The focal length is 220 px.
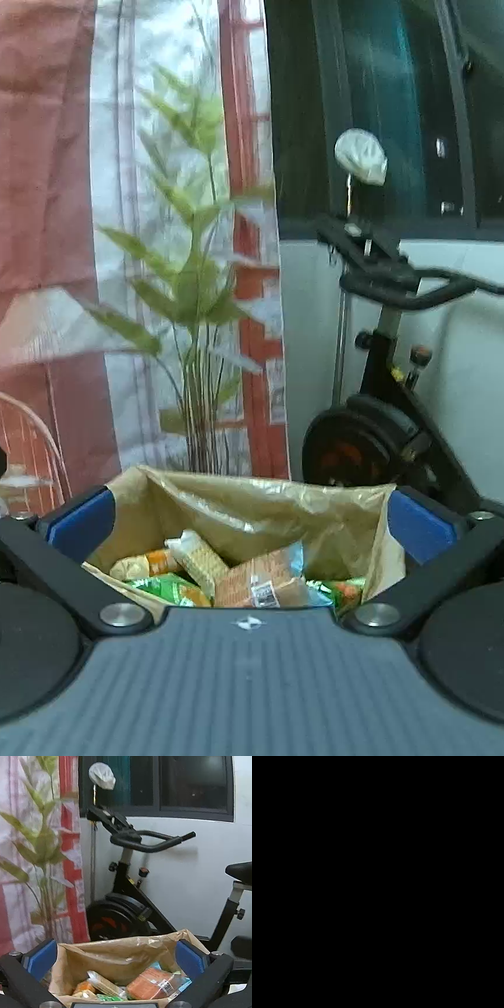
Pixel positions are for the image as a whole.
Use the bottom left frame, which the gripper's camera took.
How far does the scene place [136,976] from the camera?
502mm

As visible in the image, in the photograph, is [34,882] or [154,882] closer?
[34,882]

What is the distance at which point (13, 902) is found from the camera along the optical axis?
65.4 centimetres

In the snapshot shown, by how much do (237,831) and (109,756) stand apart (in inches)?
43.80

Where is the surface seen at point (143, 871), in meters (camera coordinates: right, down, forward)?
(0.087, -0.050, 1.101)

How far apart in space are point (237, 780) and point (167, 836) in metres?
0.535

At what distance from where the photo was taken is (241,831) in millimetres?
1079

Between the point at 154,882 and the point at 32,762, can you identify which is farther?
the point at 154,882

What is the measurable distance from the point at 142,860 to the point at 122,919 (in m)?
0.419

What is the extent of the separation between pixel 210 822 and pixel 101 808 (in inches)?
24.32

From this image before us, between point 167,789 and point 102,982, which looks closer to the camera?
point 102,982

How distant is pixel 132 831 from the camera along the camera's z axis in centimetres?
110.2

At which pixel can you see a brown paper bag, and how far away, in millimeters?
(120, 950), 481 millimeters

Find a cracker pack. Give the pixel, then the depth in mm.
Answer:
(102, 982), 448 mm

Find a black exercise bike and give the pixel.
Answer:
(137, 899)

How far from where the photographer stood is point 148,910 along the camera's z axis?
3.736 feet

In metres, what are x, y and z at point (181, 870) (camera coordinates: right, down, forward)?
(0.335, -0.072, 1.296)

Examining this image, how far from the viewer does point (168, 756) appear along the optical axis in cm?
127.8

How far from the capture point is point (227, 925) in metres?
0.960

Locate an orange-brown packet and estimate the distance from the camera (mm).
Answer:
(149,984), 387 mm

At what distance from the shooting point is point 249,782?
98.7 centimetres
